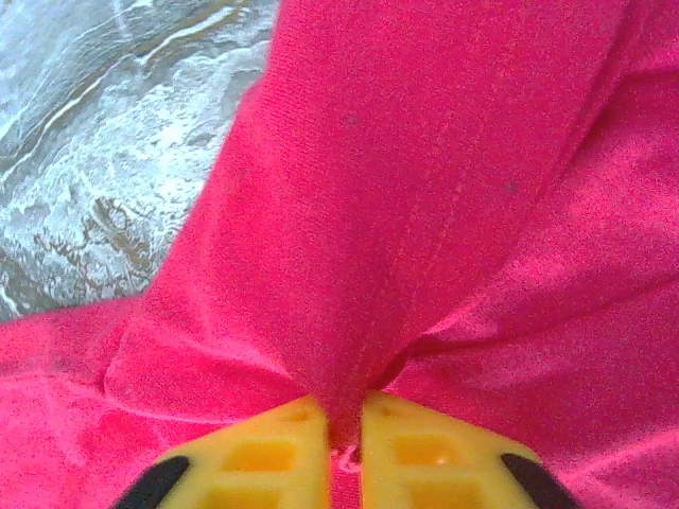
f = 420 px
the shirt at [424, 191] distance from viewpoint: 9.6 centimeters
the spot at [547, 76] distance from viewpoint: 8.5 centimeters
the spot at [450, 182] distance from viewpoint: 9.4 centimeters
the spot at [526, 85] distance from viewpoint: 8.7 centimeters
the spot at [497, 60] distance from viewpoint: 8.7 centimeters
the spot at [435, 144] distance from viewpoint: 9.4 centimeters
